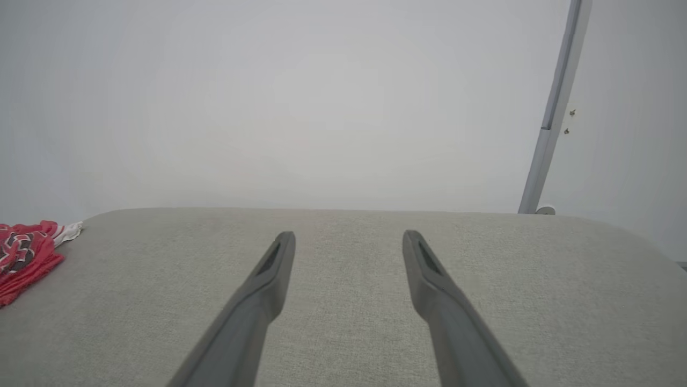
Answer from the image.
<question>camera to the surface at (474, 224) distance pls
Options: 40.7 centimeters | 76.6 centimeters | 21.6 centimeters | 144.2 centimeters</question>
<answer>40.7 centimeters</answer>
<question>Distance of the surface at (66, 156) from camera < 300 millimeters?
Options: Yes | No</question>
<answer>No</answer>
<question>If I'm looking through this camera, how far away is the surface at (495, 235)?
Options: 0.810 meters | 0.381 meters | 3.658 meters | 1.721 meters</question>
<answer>0.381 meters</answer>
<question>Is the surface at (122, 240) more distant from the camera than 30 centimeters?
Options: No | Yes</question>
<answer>Yes</answer>
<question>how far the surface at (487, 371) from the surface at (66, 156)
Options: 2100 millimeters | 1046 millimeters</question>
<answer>1046 millimeters</answer>
